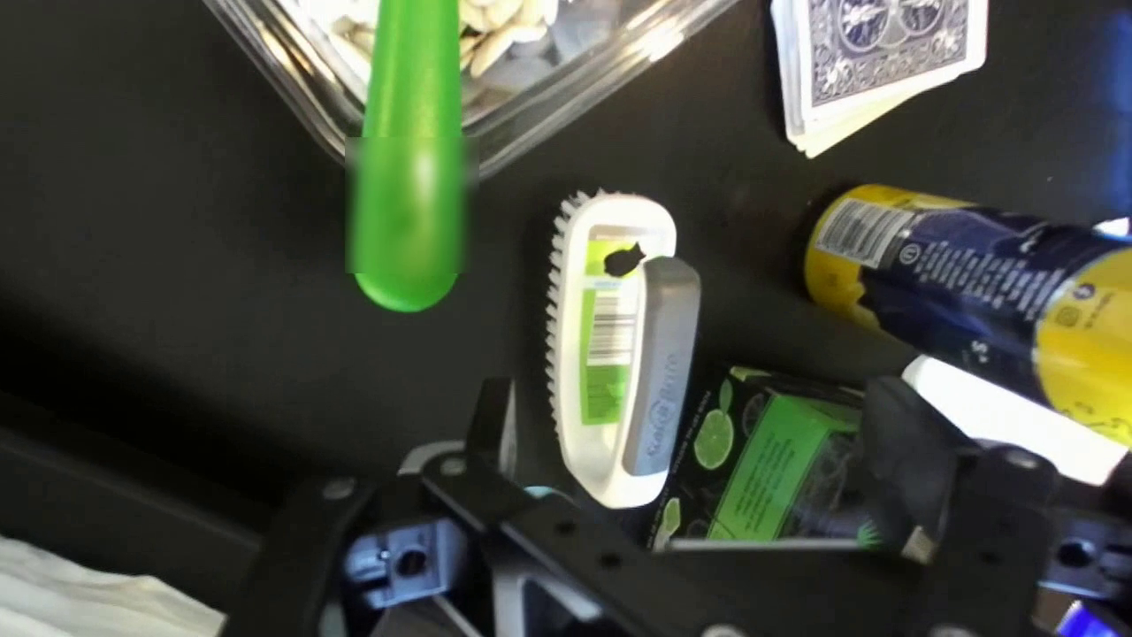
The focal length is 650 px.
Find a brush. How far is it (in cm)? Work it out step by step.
Position in the image: (611, 353)
Endpoints: (603, 506), (632, 194)
Span in pixels = √((632 − 603)² + (506 − 194)²) = 313 px
True span ≈ 10.2 cm
Depth = focal length × true span / span in pixels = 650 × 10.2 / 313 = 21.2 cm
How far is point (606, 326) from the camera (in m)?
0.220
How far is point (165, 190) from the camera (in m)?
0.186
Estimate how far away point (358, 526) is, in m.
0.100
